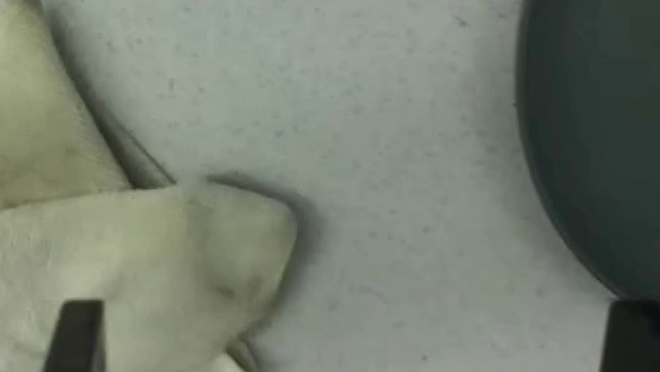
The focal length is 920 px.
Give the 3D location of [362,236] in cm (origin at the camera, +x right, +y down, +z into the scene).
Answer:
(1.2, 2.0, 37.5)

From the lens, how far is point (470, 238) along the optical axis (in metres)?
0.38

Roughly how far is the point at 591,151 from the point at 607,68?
3.1 cm

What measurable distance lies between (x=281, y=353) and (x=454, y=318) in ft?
0.24

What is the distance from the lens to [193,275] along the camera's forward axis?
0.33m

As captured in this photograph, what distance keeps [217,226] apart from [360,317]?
0.294 ft

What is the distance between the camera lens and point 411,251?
0.38 metres

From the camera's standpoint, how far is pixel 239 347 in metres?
0.38

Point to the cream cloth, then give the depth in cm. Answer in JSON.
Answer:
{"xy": [91, 273], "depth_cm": 33.8}

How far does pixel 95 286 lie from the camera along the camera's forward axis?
1.109ft

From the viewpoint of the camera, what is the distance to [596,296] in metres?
0.40

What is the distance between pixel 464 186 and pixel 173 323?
12.5 cm

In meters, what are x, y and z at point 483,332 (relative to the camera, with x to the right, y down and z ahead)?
(0.062, 0.061, 0.400)

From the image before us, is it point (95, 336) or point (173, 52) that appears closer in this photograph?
point (95, 336)

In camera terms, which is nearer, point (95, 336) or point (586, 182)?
point (95, 336)

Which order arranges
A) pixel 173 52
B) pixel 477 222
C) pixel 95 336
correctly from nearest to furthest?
pixel 95 336 → pixel 173 52 → pixel 477 222

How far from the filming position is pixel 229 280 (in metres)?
0.34

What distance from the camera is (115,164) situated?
1.108 feet
